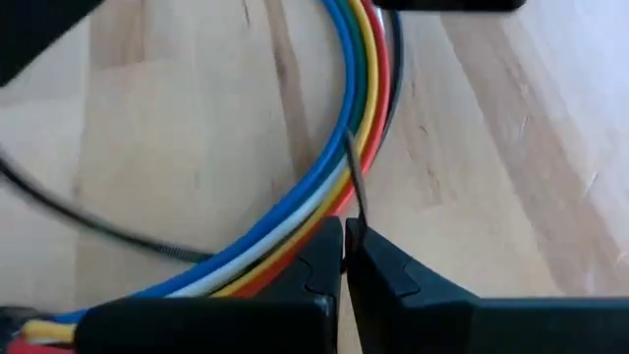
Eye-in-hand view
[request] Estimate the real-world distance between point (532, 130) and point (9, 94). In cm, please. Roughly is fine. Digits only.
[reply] 24
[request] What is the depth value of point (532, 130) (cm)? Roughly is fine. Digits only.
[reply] 14
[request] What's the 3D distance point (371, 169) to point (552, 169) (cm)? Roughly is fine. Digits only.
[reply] 8
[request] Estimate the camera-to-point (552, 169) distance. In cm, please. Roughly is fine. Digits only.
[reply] 13
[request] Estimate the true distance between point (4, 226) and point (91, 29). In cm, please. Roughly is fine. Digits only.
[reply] 10
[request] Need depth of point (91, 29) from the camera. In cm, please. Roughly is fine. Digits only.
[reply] 16
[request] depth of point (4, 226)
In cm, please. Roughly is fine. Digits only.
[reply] 13
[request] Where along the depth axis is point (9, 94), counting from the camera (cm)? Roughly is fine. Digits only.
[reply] 15
